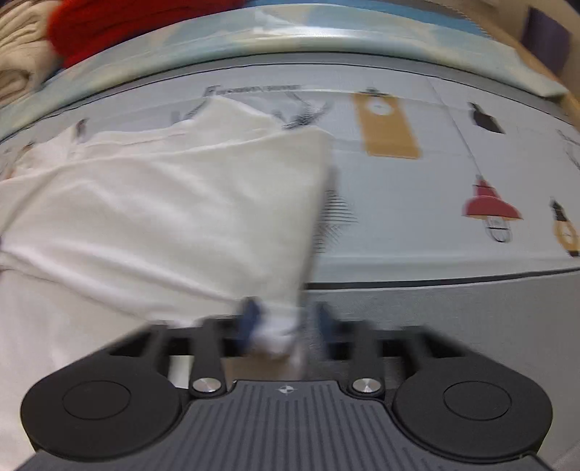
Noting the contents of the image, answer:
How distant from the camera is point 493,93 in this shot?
309mm

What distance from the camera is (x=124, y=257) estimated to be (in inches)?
6.23

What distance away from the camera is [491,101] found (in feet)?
0.963

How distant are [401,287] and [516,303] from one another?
114mm

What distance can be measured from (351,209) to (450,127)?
0.604 feet

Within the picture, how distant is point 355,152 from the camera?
23.7 centimetres

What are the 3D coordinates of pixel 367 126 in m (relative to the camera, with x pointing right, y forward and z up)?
(0.082, 0.255, 0.120)

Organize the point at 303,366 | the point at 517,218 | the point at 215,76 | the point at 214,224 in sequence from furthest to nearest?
1. the point at 215,76
2. the point at 517,218
3. the point at 214,224
4. the point at 303,366

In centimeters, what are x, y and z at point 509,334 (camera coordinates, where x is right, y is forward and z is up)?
(17.5, 15.2, -7.2)

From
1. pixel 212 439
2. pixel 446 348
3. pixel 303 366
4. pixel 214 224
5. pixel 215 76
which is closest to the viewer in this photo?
pixel 212 439

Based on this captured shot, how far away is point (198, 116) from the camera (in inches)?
10.83

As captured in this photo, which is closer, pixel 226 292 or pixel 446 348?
pixel 446 348

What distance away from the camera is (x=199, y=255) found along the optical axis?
15.6cm

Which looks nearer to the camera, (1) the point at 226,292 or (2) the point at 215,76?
(1) the point at 226,292

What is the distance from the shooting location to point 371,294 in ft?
0.579

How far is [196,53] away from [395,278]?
1.426ft

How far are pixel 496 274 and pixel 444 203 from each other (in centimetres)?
7.7

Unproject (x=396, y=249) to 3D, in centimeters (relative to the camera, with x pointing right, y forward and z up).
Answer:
(8.1, 19.1, -0.5)

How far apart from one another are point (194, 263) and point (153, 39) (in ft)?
1.962

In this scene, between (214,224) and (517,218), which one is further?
(517,218)

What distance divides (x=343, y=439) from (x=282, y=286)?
114 millimetres

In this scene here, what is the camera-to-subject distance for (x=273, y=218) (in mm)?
164

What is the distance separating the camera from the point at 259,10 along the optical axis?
1.418ft
